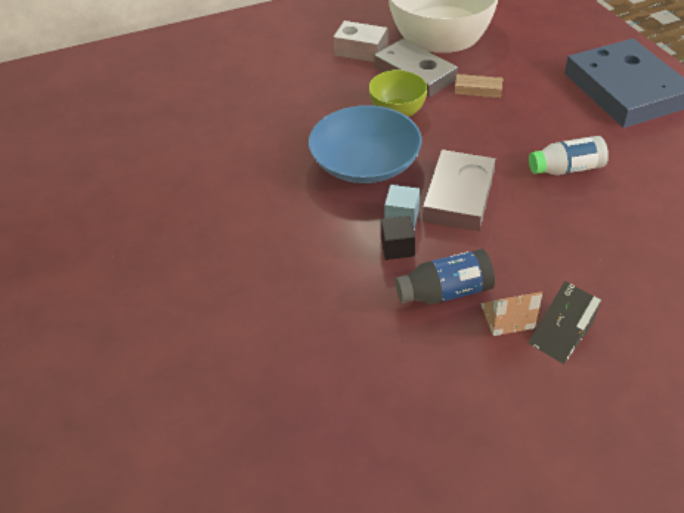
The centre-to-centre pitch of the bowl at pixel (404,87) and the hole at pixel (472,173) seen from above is 20.5 centimetres.
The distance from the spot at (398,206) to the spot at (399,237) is 5.3 centimetres.
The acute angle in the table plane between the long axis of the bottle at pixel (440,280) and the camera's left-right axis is 15°.
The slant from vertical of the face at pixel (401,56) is 89°.
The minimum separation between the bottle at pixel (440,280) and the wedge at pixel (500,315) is 1.3 centimetres.
